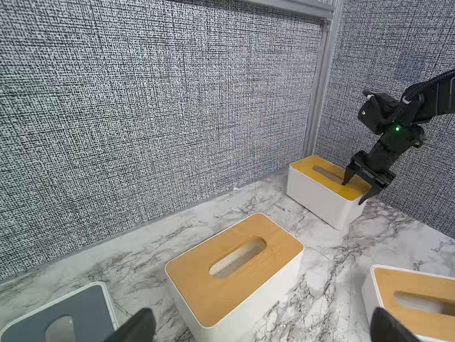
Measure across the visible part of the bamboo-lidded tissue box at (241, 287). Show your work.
Actual size ≈ 15.3 cm
Endpoints: (198, 244), (265, 311)
Apparent size = sqrt((265 - 198)^2 + (311 - 244)^2) = 95 px
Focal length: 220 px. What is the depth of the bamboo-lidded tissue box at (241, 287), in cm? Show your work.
Depth = focal length * actual size / apparent size = 220 * 15.3 / 95 = 35.4 cm
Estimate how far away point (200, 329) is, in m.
0.28
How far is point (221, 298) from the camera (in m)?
0.30
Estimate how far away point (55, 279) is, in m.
0.41
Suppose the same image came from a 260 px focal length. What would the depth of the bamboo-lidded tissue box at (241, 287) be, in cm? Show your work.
Depth = focal length * actual size / apparent size = 260 * 15.3 / 95 = 41.9 cm
